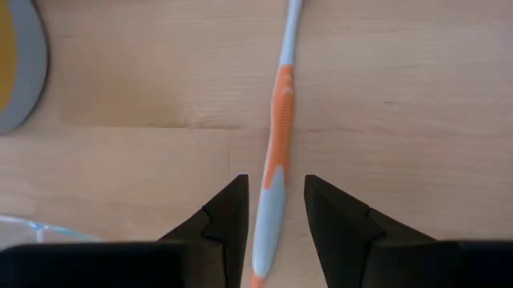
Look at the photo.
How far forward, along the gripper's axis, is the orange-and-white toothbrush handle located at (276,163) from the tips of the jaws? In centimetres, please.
2.7
